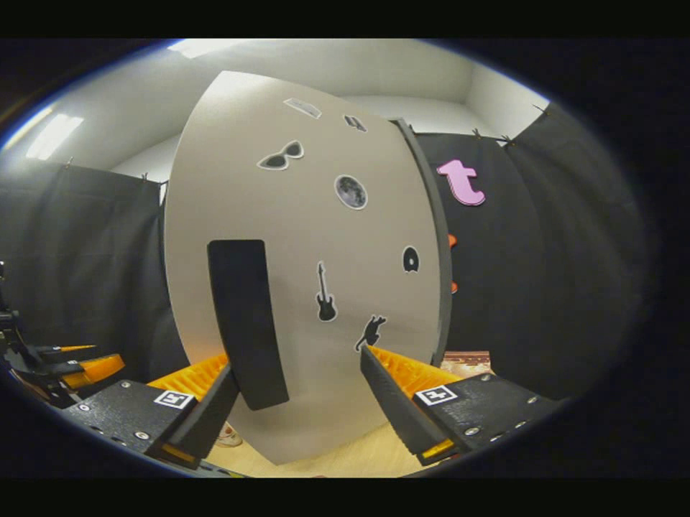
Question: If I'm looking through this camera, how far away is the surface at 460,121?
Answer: 1644 millimeters.

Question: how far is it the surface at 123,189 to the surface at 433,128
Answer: 2404 millimeters.

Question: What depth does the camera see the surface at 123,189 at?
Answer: 752 millimeters.

